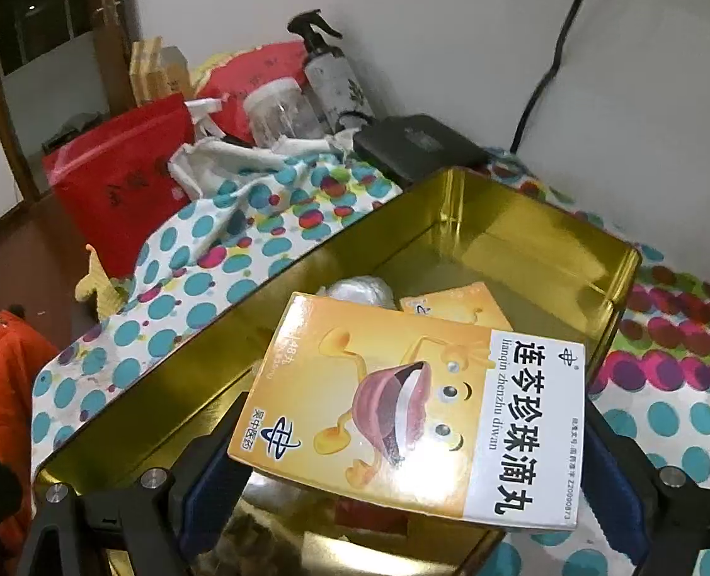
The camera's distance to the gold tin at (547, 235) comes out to twenty-four centimetres.
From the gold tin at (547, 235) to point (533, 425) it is twenty centimetres.
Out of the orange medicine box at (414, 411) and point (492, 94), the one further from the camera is point (492, 94).
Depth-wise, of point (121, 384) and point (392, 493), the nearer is point (392, 493).
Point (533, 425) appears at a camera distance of eight centimetres.
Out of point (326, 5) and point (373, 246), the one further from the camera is point (326, 5).
